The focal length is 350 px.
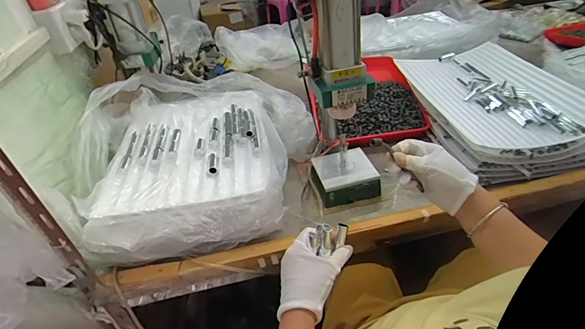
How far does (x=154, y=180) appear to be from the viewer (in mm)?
692

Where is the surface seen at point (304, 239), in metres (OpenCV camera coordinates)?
(0.018, 0.103, 0.484)

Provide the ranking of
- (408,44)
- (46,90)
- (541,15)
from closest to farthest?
(46,90)
(408,44)
(541,15)

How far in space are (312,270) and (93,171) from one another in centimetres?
52.3

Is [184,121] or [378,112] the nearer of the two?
[184,121]

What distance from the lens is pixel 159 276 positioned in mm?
626

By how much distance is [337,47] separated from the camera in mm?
598

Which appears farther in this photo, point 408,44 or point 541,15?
point 541,15

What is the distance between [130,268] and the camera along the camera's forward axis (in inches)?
25.47

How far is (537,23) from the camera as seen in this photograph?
4.761ft

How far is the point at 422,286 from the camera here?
115.7 cm

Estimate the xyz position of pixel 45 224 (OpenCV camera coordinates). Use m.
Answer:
(-0.354, 0.086, 0.531)

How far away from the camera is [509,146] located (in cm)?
67.5

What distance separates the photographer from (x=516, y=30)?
1.422 m

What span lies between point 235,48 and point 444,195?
3.544ft

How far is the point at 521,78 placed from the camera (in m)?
0.869

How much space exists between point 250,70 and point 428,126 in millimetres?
713

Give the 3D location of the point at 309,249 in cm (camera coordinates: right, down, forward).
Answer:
(2.4, 11.5, 47.7)

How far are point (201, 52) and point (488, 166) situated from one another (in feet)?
3.714

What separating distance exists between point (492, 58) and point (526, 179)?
44.4cm

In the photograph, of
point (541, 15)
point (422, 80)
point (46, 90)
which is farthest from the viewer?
point (541, 15)

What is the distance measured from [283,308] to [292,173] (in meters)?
0.466
